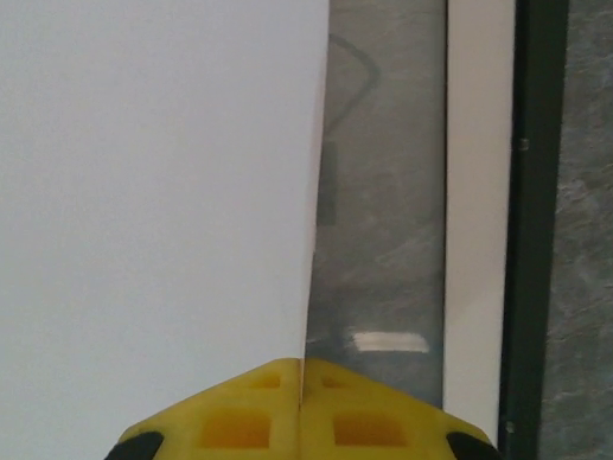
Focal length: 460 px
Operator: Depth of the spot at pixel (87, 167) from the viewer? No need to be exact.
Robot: Maybe 18 centimeters.
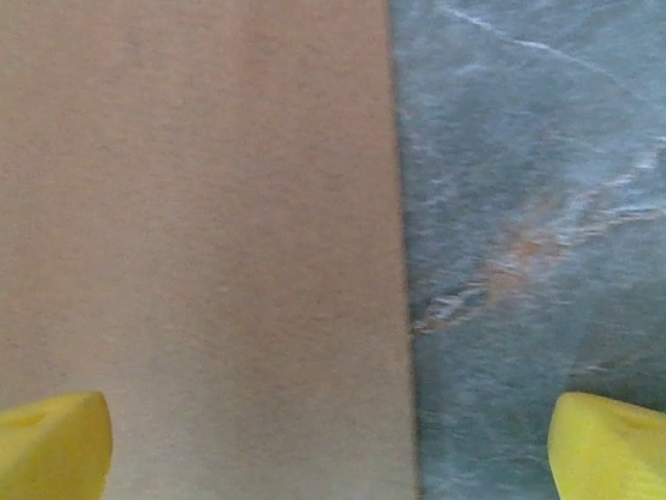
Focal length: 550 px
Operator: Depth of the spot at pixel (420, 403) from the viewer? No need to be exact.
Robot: Maybe 10 centimeters.
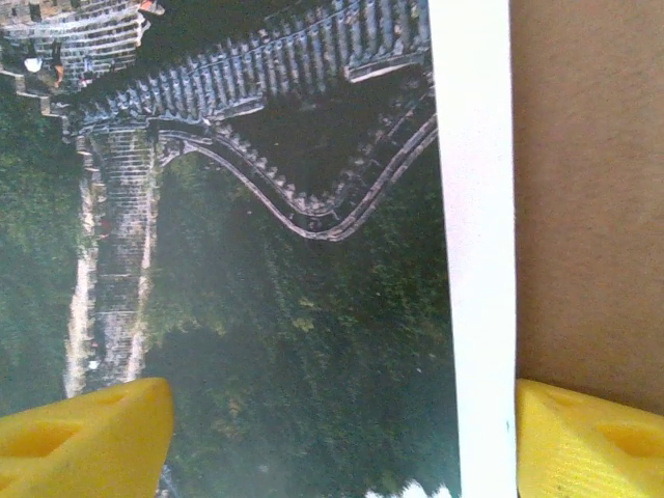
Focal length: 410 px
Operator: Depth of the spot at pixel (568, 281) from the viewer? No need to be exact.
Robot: Maybe 8 centimeters.
